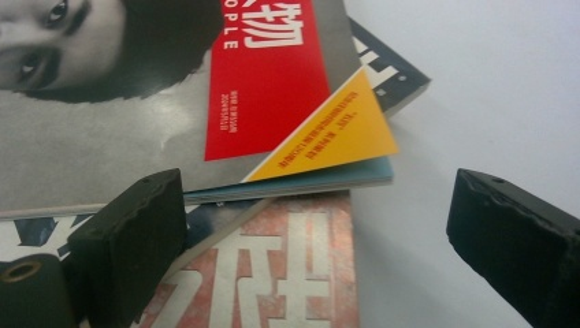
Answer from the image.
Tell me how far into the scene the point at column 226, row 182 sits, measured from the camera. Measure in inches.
4.1 inches

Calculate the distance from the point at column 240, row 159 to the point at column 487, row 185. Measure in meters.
0.076 meters

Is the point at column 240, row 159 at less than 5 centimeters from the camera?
no

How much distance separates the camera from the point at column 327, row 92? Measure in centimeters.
11.9 centimeters

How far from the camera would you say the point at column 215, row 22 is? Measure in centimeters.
13.9 centimeters

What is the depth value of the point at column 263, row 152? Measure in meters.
0.108 meters

